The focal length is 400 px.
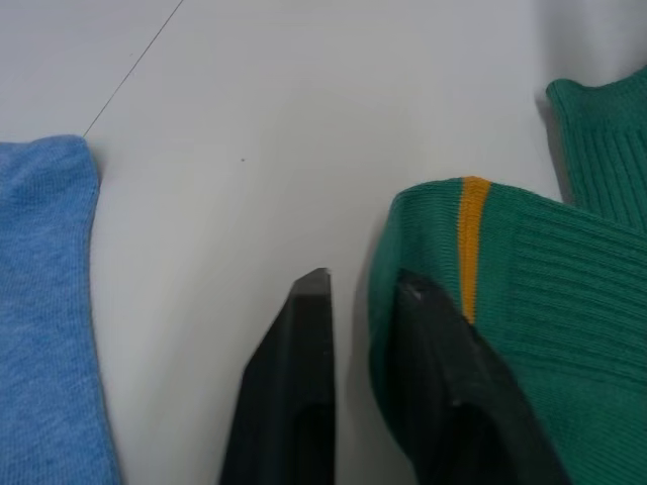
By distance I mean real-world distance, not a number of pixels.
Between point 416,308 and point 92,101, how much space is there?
6.48 inches

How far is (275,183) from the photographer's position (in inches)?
5.20

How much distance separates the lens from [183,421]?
0.10 metres

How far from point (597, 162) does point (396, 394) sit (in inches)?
3.79

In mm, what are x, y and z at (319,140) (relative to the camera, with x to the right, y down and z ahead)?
(-1, -35, 140)

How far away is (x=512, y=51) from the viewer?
0.15m

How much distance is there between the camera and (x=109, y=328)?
11.1 cm

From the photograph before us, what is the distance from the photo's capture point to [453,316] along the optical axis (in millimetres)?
72

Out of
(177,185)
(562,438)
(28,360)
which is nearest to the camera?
(562,438)

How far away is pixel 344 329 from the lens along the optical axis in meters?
0.10

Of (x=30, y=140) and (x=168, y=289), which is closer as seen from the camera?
(x=168, y=289)

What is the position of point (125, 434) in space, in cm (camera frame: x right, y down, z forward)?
(-4.7, 4.6, 9.5)

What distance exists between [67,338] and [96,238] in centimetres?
3.5

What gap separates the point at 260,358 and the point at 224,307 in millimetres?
44

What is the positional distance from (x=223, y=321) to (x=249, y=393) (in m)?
0.05

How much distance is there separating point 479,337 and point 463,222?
4.2 centimetres

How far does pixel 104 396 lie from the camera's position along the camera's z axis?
100 millimetres

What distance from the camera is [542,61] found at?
14.8cm

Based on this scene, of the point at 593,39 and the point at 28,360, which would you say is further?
the point at 593,39

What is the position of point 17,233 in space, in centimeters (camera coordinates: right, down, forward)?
(-9.9, -0.2, 12.8)

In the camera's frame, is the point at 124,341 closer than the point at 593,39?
Yes

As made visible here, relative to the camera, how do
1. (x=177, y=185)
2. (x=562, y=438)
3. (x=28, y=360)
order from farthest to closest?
(x=177, y=185) > (x=28, y=360) > (x=562, y=438)

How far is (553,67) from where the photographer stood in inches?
5.72
